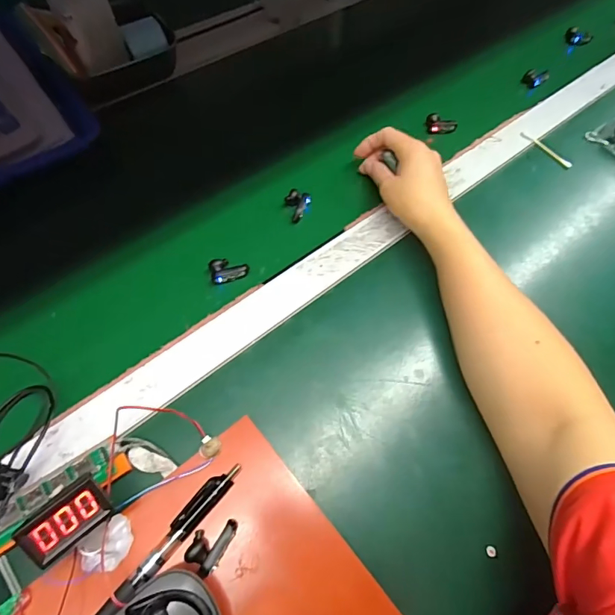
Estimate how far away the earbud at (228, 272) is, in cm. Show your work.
Endpoints: (209, 275), (248, 265)
Physical size ≈ 3.9 cm
Apparent size = √((248 − 209)² + (275 − 265)²) = 40 px
Focal length ≈ 420 px
Distance from the camera = focal length × physical size ÷ apparent size = 420 × 3.9 ÷ 40 = 41.0 cm
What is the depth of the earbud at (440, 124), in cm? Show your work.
Endpoints: (424, 123), (457, 123)
Physical size ≈ 4.0 cm
Apparent size = 457 − 424 = 33 px
Distance from the camera = focal length × physical size ÷ apparent size = 420 × 4.0 ÷ 33 = 50.9 cm
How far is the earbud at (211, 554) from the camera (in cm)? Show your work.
Endpoints: (231, 519), (199, 575)
Physical size ≈ 4.4 cm
Apparent size = √((231 − 199)² + (575 − 519)²) = 64 px
Distance from the camera = focal length × physical size ÷ apparent size = 420 × 4.4 ÷ 64 = 28.9 cm
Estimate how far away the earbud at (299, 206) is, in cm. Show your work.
Endpoints: (309, 194), (291, 222)
Physical size ≈ 3.5 cm
Apparent size = √((309 − 291)² + (222 − 194)²) = 33 px
Distance from the camera = focal length × physical size ÷ apparent size = 420 × 3.5 ÷ 33 = 44.5 cm
